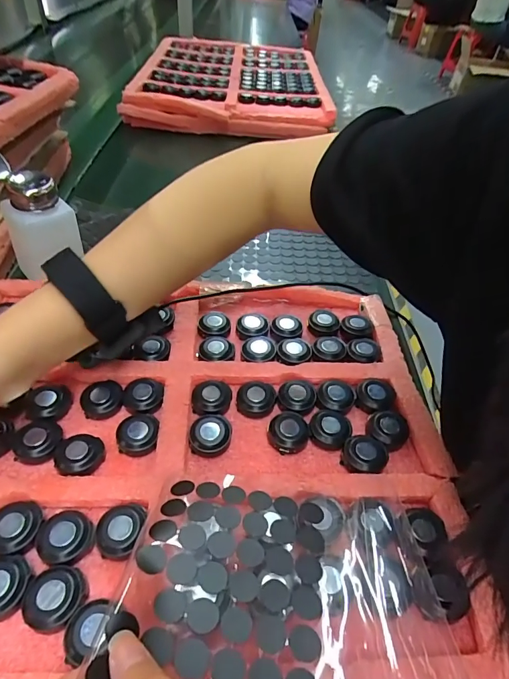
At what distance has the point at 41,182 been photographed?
0.36 meters

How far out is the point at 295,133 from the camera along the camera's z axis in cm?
73.6

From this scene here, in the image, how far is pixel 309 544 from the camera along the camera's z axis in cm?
20.9

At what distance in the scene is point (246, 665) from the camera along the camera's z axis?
16.0 centimetres

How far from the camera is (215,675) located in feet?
0.51

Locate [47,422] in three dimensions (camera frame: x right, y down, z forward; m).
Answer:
(-0.146, 0.059, 0.285)

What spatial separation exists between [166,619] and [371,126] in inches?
10.50

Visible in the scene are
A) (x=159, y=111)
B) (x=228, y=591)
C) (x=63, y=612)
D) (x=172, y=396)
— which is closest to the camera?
(x=228, y=591)

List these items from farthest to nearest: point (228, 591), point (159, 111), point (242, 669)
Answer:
point (159, 111), point (228, 591), point (242, 669)

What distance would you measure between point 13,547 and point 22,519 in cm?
1.5

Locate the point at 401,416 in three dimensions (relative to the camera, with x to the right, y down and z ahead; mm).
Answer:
(111, 58, 304)

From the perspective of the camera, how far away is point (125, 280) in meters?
0.26

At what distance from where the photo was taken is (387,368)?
33.8 centimetres

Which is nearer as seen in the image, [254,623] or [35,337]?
[254,623]

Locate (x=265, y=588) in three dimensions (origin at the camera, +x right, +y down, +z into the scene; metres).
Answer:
(0.005, 0.115, 0.186)

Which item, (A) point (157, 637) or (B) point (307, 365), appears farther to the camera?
(B) point (307, 365)

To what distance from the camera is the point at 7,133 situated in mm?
406

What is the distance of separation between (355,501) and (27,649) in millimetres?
194

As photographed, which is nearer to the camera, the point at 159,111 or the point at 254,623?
the point at 254,623

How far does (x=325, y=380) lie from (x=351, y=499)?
9.8cm

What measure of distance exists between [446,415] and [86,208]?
484 millimetres

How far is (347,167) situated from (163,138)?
650 mm

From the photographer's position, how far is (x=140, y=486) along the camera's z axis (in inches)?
10.04
